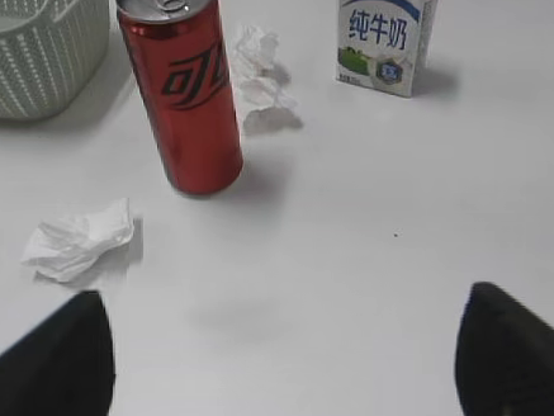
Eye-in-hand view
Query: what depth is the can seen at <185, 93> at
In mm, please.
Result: 363 mm
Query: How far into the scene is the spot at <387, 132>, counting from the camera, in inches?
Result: 18.4 in
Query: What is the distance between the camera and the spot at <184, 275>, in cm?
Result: 39.9 cm
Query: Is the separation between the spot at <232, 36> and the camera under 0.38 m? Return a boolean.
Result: False
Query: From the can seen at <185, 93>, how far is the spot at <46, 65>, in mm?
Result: 148 mm
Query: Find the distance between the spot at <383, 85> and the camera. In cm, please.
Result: 49.1 cm
